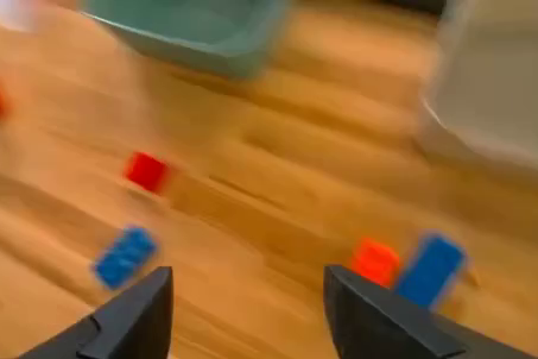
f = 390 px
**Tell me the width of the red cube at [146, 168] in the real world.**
0.039 m

